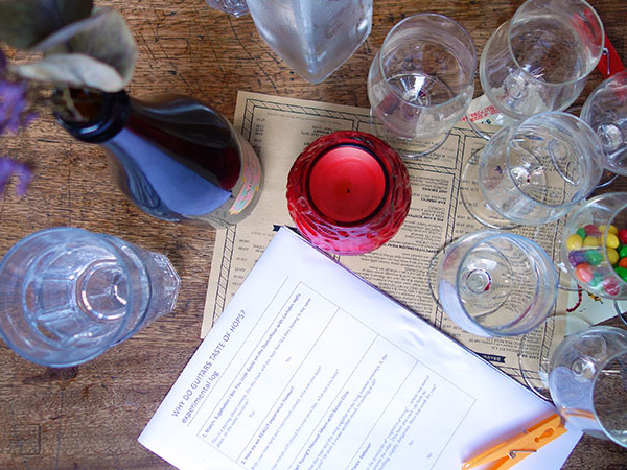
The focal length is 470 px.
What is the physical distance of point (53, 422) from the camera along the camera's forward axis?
547 millimetres

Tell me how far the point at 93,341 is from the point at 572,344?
503 mm

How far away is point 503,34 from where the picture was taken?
466 millimetres

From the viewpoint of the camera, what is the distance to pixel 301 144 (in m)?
0.54

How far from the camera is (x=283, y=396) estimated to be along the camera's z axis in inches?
20.9

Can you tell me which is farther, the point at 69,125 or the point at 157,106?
the point at 157,106

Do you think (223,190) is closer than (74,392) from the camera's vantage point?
Yes

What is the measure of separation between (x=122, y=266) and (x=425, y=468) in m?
0.40

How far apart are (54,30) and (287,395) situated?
1.35 ft

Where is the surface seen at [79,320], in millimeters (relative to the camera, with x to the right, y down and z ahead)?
(-243, 89, 493)

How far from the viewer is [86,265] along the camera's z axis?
0.50m

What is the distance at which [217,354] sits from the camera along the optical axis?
534 mm

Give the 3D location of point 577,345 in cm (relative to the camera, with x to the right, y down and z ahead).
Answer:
(29, 12, 51)

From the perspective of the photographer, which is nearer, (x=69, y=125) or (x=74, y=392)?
(x=69, y=125)

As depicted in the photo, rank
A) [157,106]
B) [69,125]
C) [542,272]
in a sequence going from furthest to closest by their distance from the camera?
[542,272] → [157,106] → [69,125]

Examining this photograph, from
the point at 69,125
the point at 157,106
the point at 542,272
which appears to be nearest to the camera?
the point at 69,125

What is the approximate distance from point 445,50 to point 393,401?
40 centimetres

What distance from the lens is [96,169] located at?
547 mm

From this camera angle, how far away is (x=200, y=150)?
409 mm

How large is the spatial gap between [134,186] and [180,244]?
0.14 m

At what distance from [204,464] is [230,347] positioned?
134 mm

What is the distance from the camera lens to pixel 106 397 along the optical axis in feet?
1.78

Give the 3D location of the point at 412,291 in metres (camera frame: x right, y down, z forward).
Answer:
(0.11, 0.07, 0.53)
